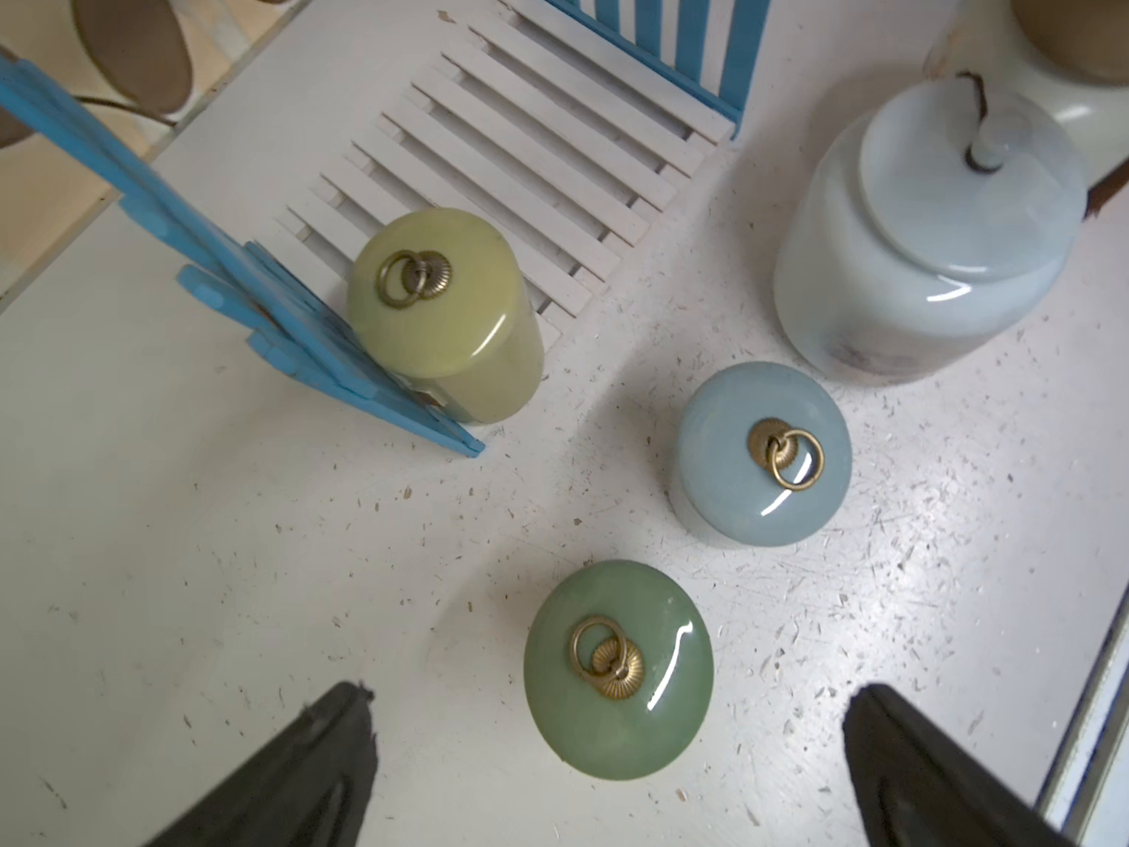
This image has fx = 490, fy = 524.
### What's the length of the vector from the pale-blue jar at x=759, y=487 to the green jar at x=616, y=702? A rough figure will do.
100 millimeters.

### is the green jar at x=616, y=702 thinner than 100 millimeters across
Yep.

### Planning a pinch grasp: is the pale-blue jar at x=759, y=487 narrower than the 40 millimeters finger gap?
Nope.

